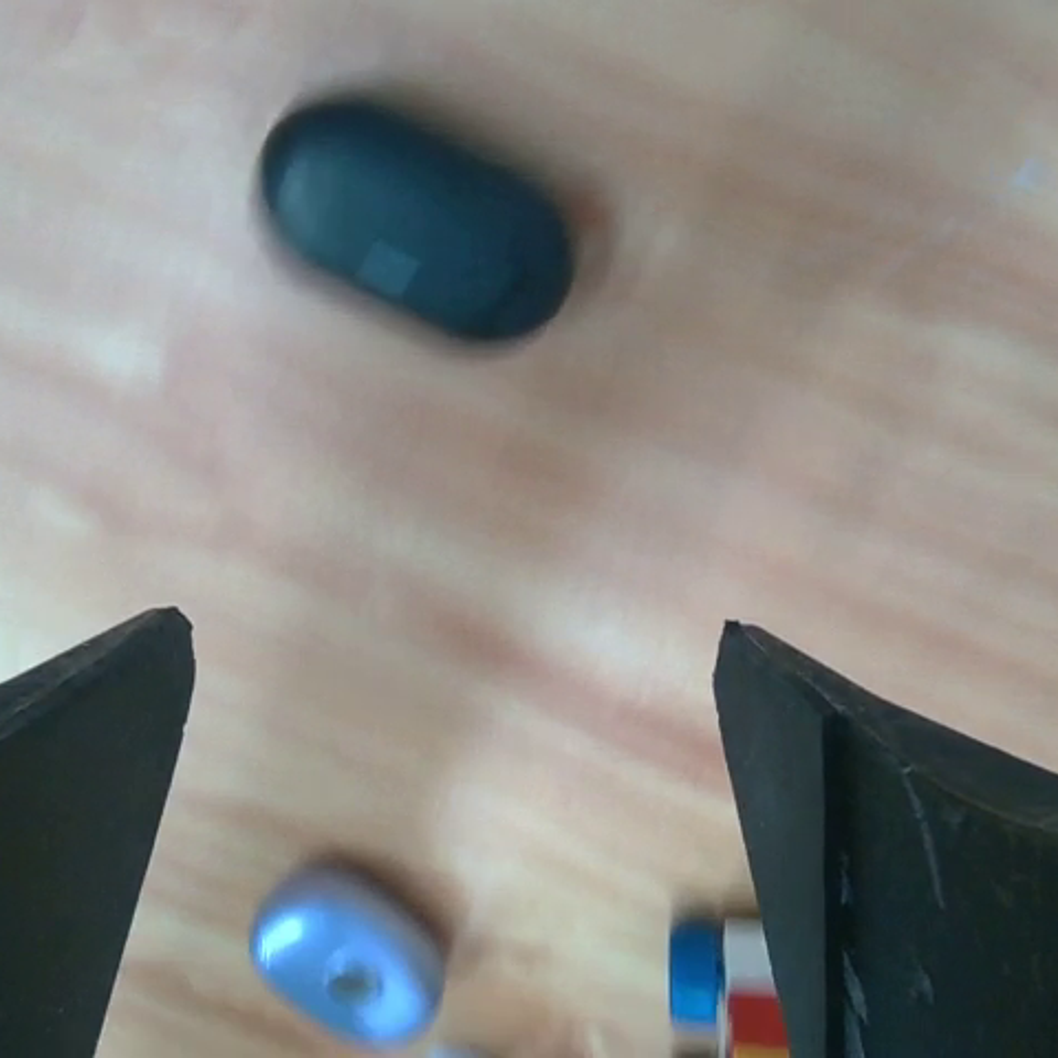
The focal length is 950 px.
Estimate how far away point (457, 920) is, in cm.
29.5
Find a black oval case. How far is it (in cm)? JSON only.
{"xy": [415, 219], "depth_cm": 17.9}
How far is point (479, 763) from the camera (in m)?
0.266
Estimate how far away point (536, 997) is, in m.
0.305
